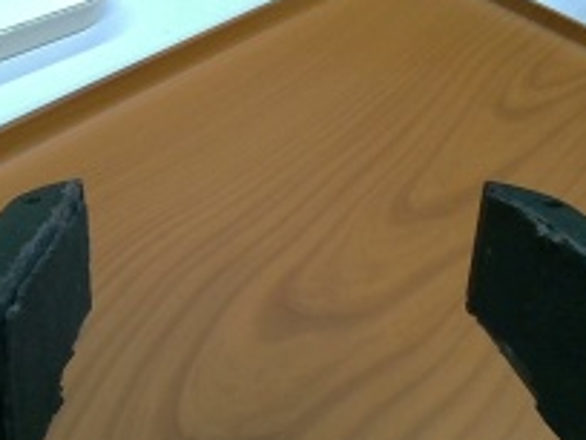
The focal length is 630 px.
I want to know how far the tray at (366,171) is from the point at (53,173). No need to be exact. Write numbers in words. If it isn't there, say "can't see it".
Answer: Thirteen centimetres
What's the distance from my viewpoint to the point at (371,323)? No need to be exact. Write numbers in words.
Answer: Twenty-one centimetres
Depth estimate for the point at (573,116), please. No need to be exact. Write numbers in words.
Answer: Thirty-three centimetres
